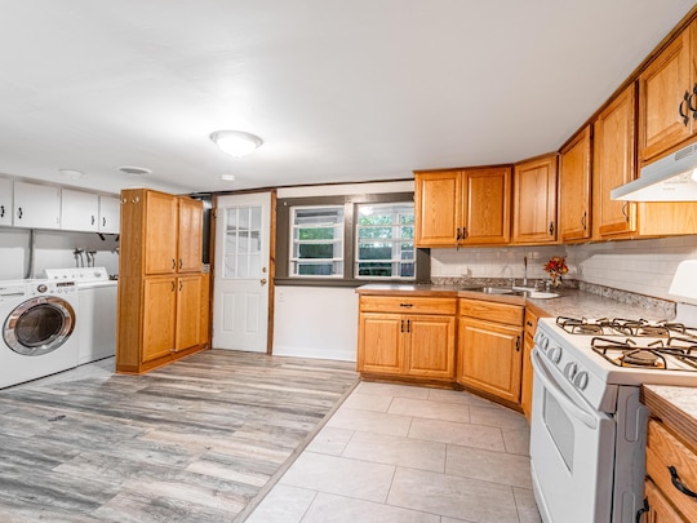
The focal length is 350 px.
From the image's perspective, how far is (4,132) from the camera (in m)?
2.51

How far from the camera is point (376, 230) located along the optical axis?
414 cm

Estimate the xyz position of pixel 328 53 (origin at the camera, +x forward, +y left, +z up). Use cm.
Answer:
(154, 9, 91)

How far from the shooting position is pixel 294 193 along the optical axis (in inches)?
172

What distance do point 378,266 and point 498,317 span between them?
1.61m

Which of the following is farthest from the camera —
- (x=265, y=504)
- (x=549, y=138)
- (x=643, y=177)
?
(x=549, y=138)

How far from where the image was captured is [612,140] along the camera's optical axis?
6.38ft

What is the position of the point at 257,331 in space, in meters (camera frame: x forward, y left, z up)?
(4.51, 1.17, -0.90)

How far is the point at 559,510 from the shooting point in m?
1.26

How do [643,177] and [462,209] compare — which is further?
[462,209]

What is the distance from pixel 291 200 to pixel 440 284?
6.76 ft

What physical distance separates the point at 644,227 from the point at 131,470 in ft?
9.79

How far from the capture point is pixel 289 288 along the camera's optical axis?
439 centimetres

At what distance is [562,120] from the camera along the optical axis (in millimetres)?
2276

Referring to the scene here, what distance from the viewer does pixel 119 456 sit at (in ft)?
6.93

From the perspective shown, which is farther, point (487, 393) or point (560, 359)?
point (487, 393)

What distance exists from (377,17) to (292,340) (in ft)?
12.1

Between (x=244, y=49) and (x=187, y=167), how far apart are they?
226 cm

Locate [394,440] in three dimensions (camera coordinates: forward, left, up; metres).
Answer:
(2.33, -0.30, -1.19)

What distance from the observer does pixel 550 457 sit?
1.41 metres

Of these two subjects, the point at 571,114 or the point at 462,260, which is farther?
the point at 462,260

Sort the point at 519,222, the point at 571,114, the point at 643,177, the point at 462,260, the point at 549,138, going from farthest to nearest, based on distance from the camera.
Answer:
the point at 462,260
the point at 519,222
the point at 549,138
the point at 571,114
the point at 643,177

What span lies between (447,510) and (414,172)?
9.39ft
